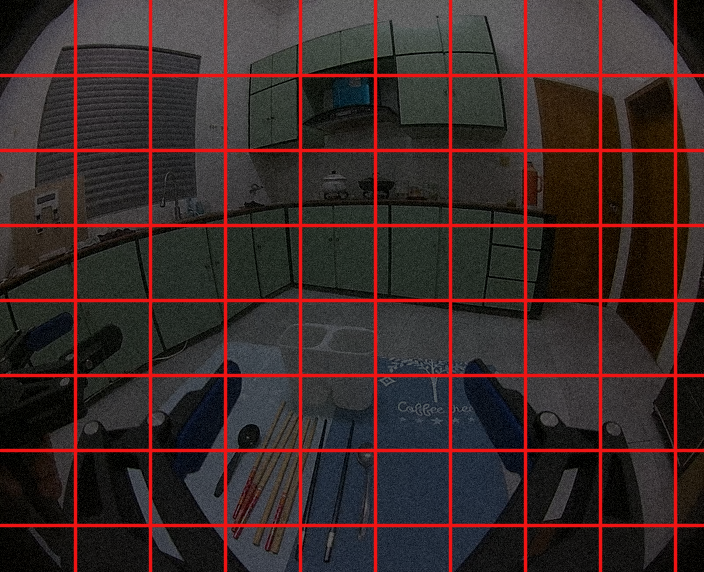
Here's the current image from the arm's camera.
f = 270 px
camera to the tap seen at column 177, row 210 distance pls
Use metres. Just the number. 1.66
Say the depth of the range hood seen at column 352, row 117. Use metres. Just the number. 1.85
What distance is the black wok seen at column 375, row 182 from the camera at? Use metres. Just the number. 2.05
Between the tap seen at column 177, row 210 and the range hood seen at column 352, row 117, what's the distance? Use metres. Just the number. 1.55
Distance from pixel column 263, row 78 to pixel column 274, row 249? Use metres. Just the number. 1.80
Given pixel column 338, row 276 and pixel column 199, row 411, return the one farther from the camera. pixel column 338, row 276
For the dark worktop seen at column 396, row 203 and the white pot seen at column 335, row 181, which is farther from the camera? white pot
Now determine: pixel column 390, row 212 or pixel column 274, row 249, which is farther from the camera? pixel column 274, row 249
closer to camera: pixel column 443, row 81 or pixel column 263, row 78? pixel column 443, row 81
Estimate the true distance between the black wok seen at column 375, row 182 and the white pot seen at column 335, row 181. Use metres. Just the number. 0.38
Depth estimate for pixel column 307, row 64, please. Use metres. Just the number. 1.78
